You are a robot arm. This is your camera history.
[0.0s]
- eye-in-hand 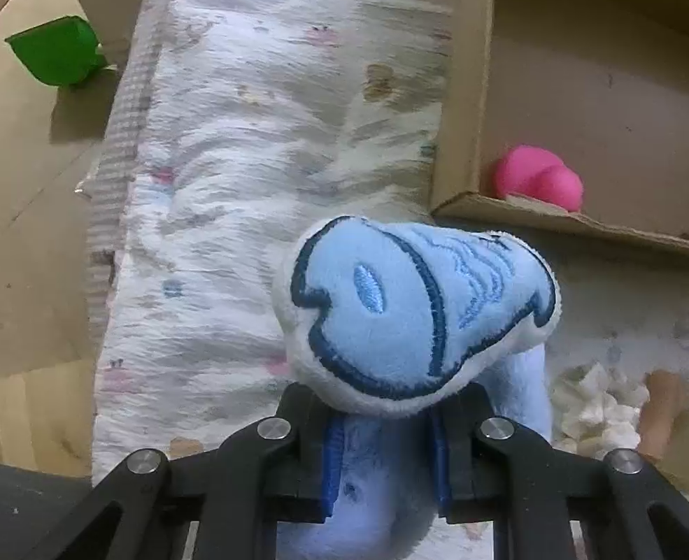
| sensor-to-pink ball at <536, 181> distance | 20.0 centimeters. |
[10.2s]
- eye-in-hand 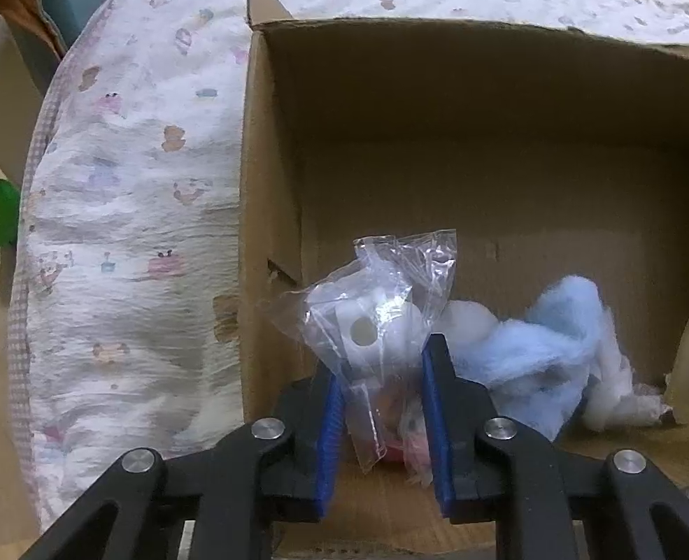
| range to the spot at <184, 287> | 25.2 centimeters. |
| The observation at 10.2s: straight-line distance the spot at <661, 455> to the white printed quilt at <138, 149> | 38.2 centimeters. |
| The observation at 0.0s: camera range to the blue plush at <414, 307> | 7.8 centimeters. |
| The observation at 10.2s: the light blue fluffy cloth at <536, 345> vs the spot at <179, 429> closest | The light blue fluffy cloth at <536, 345>. |
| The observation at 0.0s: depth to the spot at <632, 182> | 22.2 centimeters. |
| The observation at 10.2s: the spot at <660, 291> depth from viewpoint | 21.8 centimeters. |
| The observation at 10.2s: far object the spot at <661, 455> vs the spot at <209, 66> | The spot at <209, 66>. |
